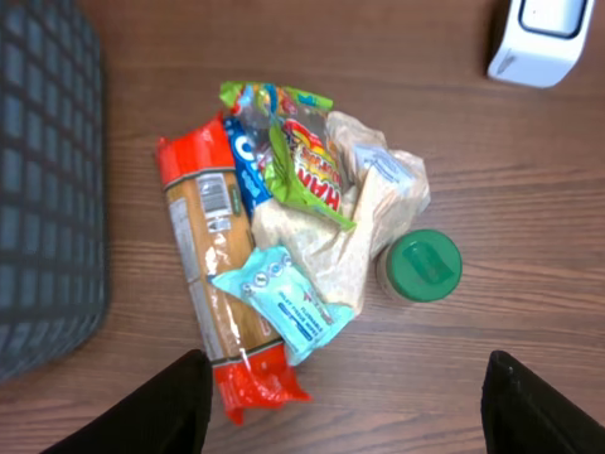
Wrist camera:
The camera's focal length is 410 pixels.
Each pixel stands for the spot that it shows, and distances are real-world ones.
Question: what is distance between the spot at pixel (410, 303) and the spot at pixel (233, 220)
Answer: That's roughly 0.206 meters.

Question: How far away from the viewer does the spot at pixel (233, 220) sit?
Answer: The depth is 0.413 meters.

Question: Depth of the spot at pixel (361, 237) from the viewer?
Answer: Approximately 0.396 meters.

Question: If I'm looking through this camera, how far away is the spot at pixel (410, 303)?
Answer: Close to 0.436 meters.

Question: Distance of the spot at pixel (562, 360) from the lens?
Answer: The camera is 0.420 meters from the spot at pixel (562, 360).

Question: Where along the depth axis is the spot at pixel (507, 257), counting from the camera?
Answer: Estimated at 0.441 meters.

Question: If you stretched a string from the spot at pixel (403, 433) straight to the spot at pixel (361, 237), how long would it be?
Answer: 0.209 meters

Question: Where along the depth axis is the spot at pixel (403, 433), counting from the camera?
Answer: Roughly 0.412 meters.

